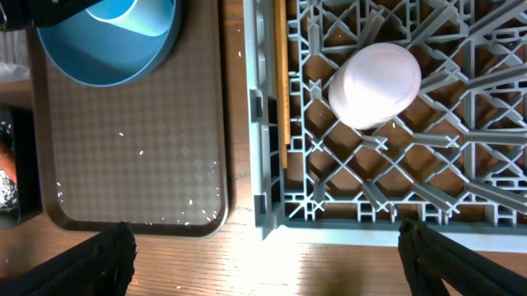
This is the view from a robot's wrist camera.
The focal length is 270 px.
In the end effector's own frame, reaching the pale-blue bowl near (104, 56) takes a move of 22.3 cm to the left, 3.2 cm up and 32.2 cm forward.
